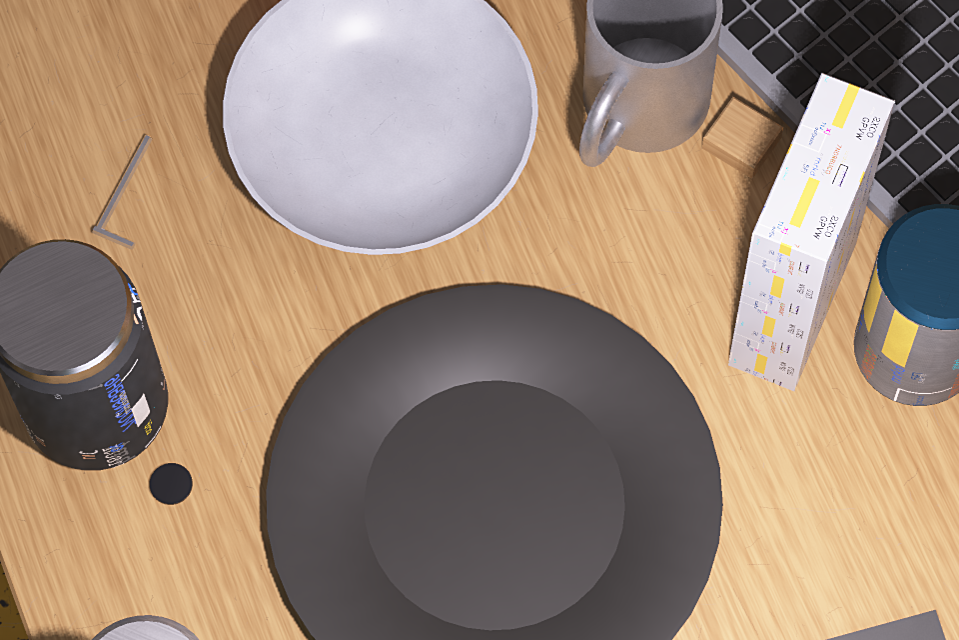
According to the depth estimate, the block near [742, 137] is 5.4 ft from the camera.
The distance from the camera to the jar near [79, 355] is 4.8 ft.
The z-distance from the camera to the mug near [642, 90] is 5.2 ft.
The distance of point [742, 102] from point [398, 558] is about 1.0 ft.
